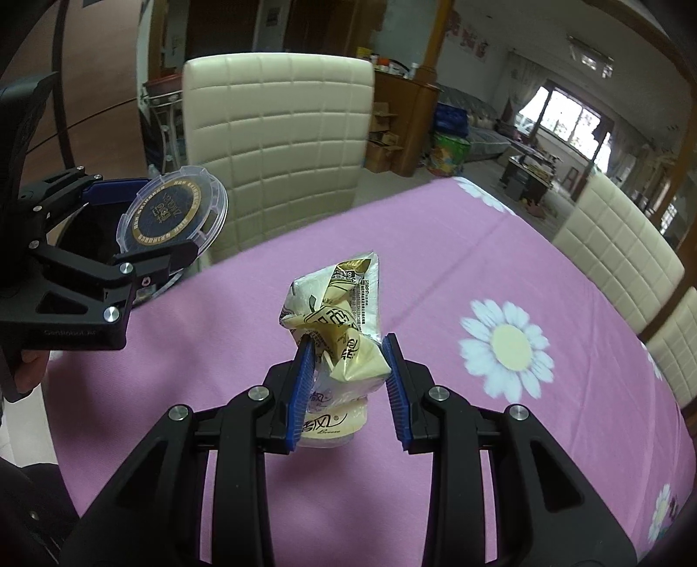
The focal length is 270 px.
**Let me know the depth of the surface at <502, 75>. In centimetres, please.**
345.4 centimetres

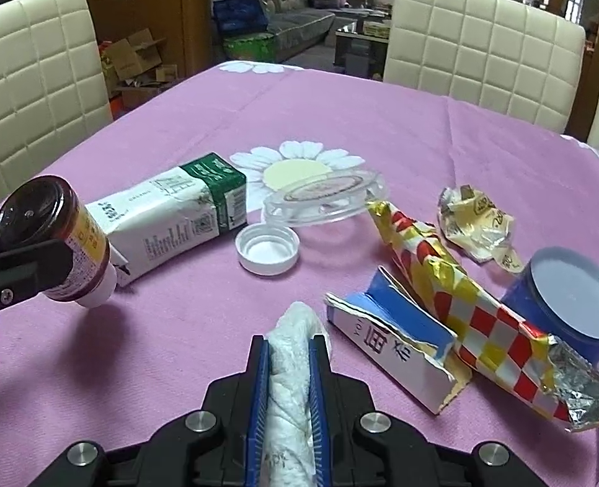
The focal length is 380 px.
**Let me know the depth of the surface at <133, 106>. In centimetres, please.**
208.2 centimetres

